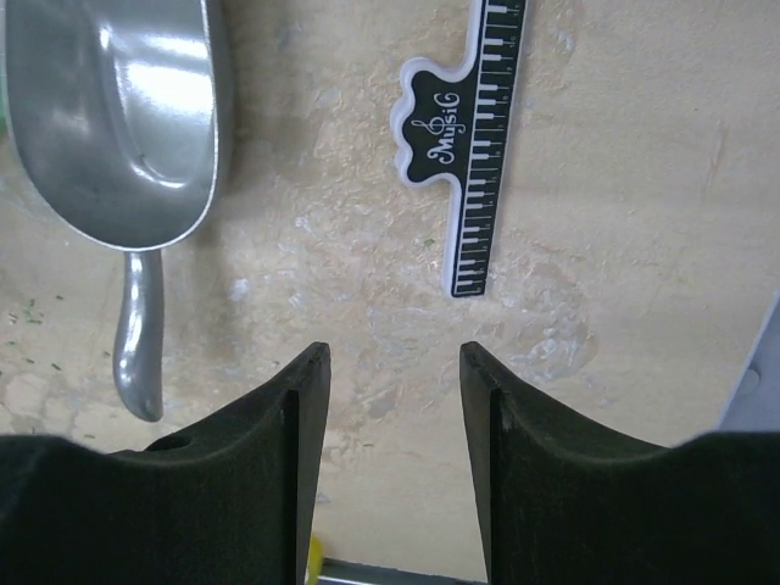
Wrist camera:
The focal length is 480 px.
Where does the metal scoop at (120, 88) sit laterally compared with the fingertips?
Around 11.6 cm to the left.
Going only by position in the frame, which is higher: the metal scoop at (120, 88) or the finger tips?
In the frame, the metal scoop at (120, 88) appears higher than the finger tips.
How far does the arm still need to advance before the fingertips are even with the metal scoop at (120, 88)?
11.3 cm forward.
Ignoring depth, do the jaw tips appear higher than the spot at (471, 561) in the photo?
Yes.
